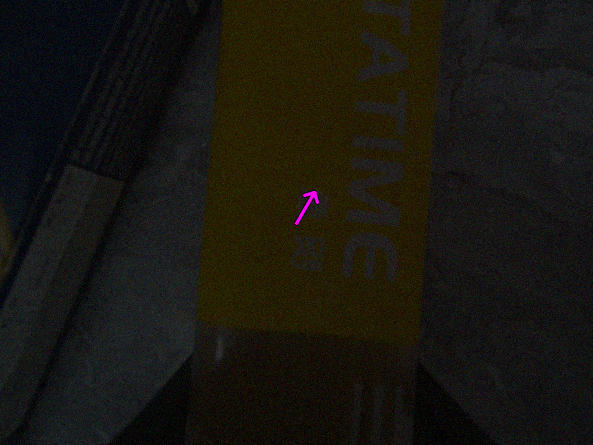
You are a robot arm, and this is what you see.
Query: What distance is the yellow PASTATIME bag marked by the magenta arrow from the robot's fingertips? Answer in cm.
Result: 6.4
